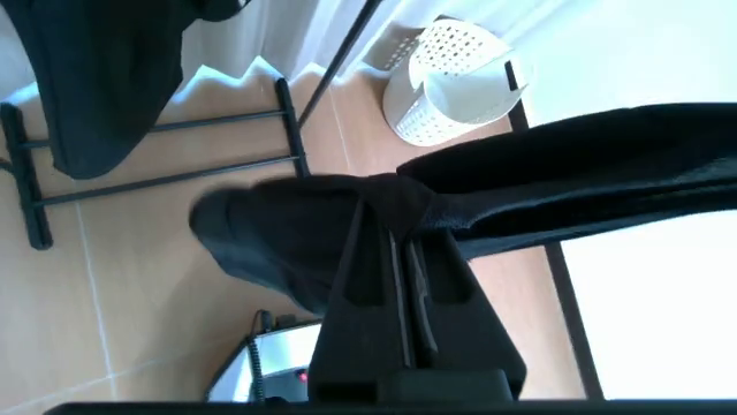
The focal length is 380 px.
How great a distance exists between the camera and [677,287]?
1267 mm

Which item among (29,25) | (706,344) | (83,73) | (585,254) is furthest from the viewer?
(585,254)

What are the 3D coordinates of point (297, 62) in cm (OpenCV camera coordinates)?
(-21.7, -46.5, 122.7)

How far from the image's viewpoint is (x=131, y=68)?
0.427 metres

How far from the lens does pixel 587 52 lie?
1365 mm

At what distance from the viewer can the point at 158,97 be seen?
21.29 inches

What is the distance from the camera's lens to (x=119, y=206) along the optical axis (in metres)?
1.106

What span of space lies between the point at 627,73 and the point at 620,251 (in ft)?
2.098

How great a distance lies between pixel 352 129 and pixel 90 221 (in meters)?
0.888

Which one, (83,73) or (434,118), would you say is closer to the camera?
(83,73)

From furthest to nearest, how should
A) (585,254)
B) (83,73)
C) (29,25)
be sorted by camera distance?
1. (585,254)
2. (83,73)
3. (29,25)

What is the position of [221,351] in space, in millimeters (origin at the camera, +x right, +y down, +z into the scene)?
(-434, 439, 1143)

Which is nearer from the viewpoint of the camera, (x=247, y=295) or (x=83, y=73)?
(x=83, y=73)

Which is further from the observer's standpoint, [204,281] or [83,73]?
[204,281]

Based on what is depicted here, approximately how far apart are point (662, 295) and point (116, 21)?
5.481 ft

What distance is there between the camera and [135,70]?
43.6 cm

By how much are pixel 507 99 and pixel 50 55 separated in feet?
4.311

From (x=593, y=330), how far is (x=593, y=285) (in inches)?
7.99

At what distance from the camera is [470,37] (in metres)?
1.355

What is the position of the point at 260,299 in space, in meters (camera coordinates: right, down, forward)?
(-0.333, 0.297, 1.210)

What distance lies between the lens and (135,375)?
3.442 feet

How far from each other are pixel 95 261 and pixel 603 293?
1.781m

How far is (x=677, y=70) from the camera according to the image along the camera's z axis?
1142 mm
